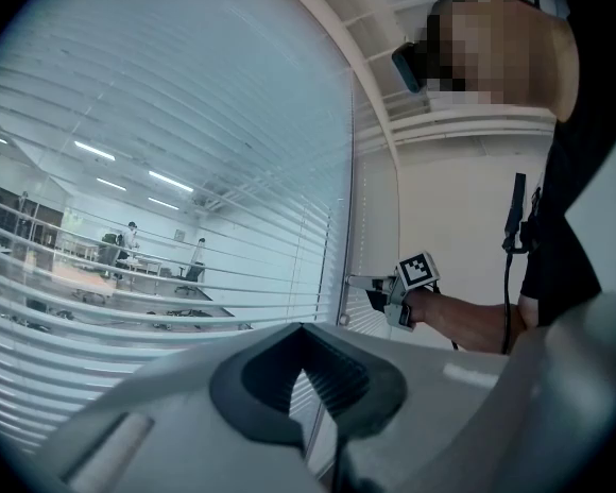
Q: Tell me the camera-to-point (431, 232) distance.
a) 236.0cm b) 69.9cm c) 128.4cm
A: c
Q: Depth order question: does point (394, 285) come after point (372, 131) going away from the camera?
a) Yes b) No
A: b
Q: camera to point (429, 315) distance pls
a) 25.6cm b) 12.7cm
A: a
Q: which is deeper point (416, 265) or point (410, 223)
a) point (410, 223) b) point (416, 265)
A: a
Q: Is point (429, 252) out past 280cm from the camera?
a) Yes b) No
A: b
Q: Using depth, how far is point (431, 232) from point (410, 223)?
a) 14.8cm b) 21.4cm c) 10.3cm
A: b
